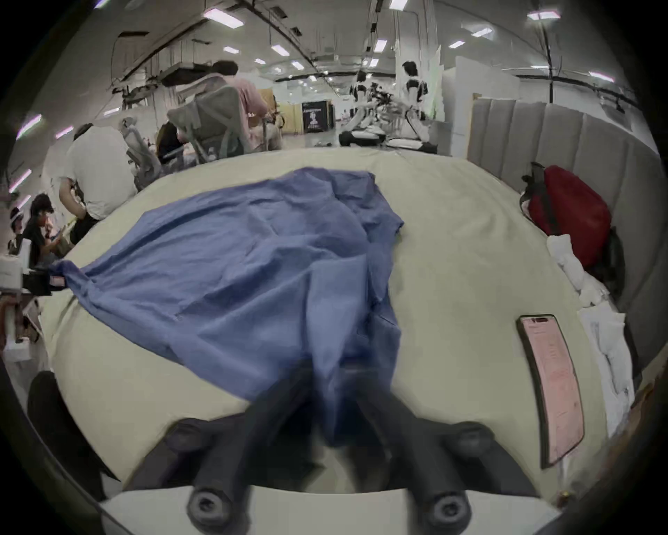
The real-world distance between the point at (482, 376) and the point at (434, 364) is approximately 4.9 centimetres.
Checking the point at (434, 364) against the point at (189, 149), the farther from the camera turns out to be the point at (189, 149).
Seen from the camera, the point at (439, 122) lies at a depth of 233.8 centimetres.
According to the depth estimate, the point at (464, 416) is 9.7 centimetres from the camera.
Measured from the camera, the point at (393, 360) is 12.4 centimetres away.
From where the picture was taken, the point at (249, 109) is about 84.6 centimetres away.
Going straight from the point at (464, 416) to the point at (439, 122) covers 369.3 centimetres.
